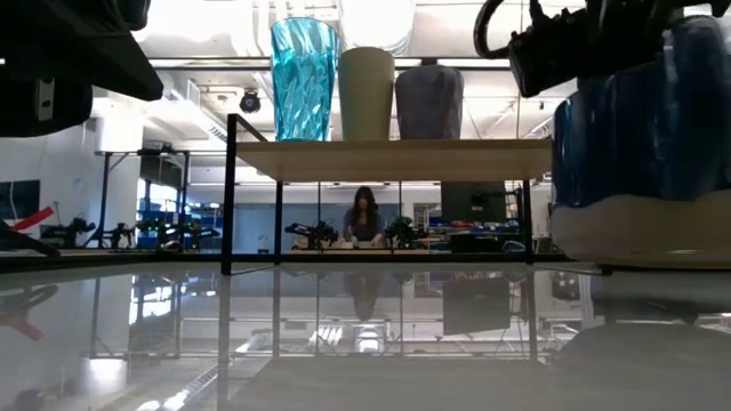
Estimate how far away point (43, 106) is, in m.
0.257
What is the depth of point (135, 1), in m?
0.272
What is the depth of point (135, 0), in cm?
27.2
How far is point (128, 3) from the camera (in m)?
0.271
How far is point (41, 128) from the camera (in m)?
0.261
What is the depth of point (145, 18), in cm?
28.3
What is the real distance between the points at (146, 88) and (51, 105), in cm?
12.7
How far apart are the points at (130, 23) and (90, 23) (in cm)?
9.4
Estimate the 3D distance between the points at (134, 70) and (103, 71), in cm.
1.7
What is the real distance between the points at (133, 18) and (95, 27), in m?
0.096
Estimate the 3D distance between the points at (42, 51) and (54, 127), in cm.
8.9
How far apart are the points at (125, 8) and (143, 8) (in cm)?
1.3
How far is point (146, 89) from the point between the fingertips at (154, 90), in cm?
0.6
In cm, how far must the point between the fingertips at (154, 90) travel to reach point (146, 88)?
0.6
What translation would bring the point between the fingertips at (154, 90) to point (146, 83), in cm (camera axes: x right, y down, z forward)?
0.0, -0.2, -0.7
